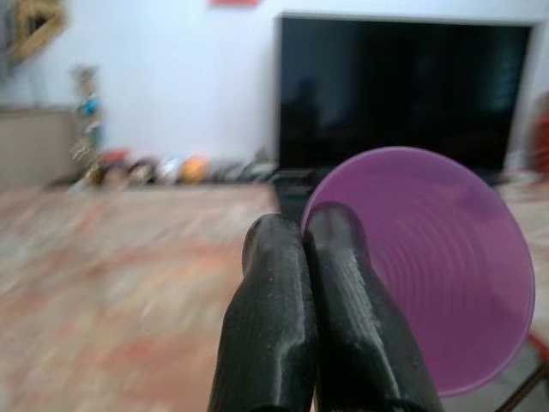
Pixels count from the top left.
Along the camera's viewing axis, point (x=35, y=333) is 373 millimetres out.
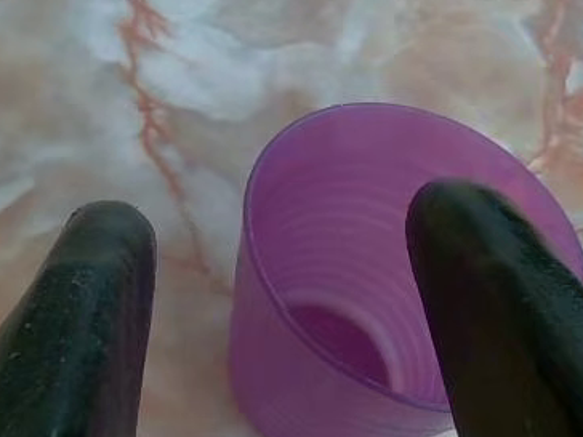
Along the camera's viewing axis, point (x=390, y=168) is 164 millimetres out.
